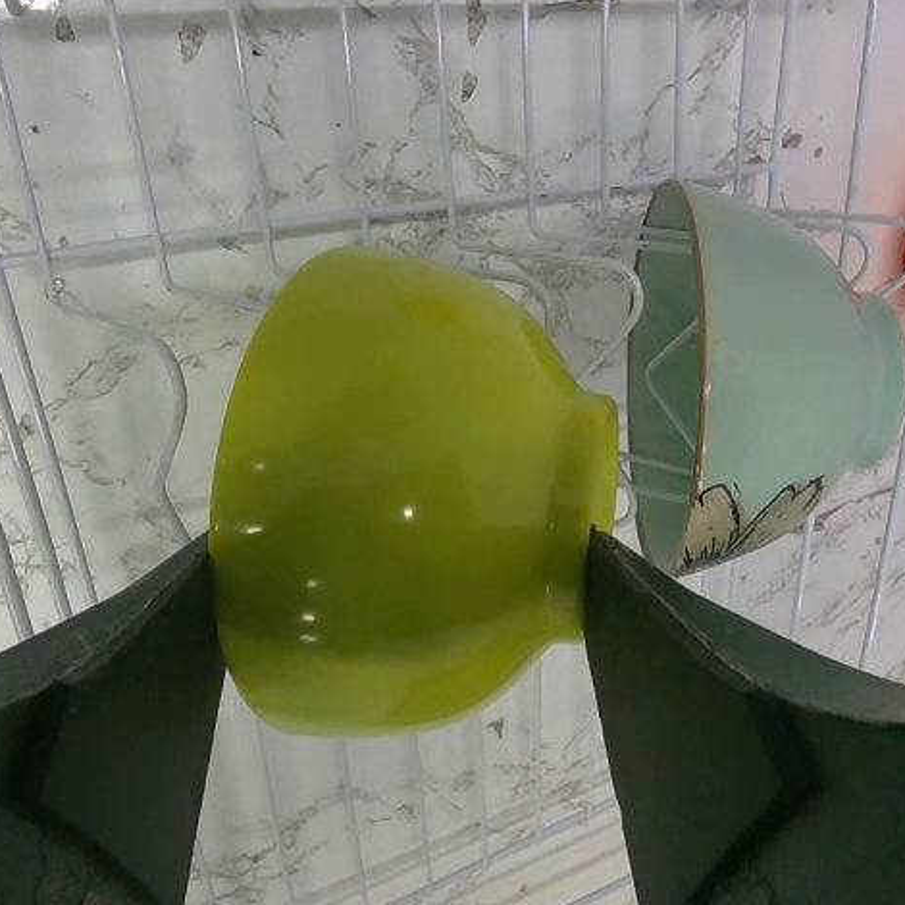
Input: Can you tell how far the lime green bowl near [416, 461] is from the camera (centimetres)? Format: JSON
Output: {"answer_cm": 13}
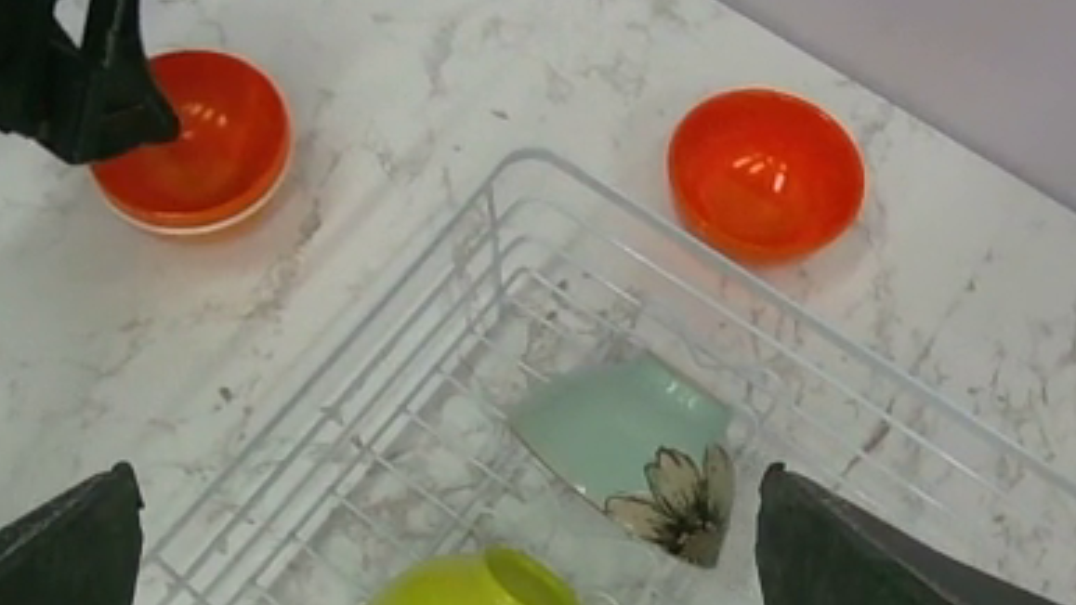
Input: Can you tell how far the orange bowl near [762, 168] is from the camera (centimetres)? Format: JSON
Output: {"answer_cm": 65}
